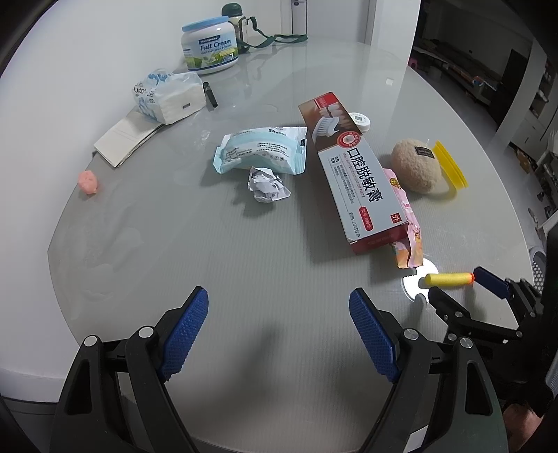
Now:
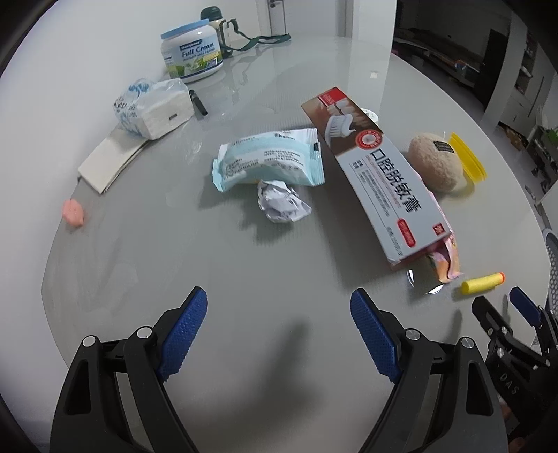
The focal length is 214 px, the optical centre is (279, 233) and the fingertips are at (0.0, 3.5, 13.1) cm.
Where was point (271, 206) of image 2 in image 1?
[258, 188]
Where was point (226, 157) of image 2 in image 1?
[227, 145]
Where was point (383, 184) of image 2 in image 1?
[353, 177]
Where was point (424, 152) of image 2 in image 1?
[403, 155]
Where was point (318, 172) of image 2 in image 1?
[301, 164]
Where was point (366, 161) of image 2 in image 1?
[342, 157]
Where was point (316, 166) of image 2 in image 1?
[300, 159]
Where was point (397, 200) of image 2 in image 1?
[362, 191]
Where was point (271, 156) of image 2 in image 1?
[263, 147]
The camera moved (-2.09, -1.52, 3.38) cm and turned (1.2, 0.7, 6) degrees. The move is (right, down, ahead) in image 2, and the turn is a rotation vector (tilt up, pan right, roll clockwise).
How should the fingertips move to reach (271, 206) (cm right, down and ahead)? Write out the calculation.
Same point in image 1: (258, 188)
Lens distortion: small
Corrected for the turn = (258, 188) rotated by (-1.2, -0.7, -6) degrees = (251, 195)
Parallax in x = 251 - 271 = -20 px
Pixels from centre = 251 - 279 = -28 px
Depth = (focal length · move right - pixels from centre · move ahead) / parallax = (214 · (-2.09) - (-28) · 3.38) / (-20) = (-447.26 - (-94.64)) / (-20) = -352.62 / (-20) = 17.6 cm
Right of the camera = (x - centre x) · depth / focal length = (271 - 279) · 17.6 / 214 = -0.7 cm
Down from the camera = (y - centre y) · depth / focal length = (206 - 233) · 17.6 / 214 = -2.2 cm
Offset = (right, down, depth) - fingertips = (-0.7, -2.2, 17.6) - (0.0, 3.5, 13.1) = (-0.7, -5.7, 4.5) cm
Is that point where the fingertips would close? no
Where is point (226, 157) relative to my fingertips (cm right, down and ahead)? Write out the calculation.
Same point in image 1: (227, 145)
Lens distortion: too large to triangulate
Depth ≈ 19.5 cm
Right of the camera ≈ -5.2 cm
Down from the camera ≈ -7.4 cm
Offset = (right, down, depth) - fingertips = (-5.2, -7.4, 19.5) - (0.0, 3.5, 13.1) = (-5.2, -10.9, 6.4) cm
Is that point where the fingertips would close? no
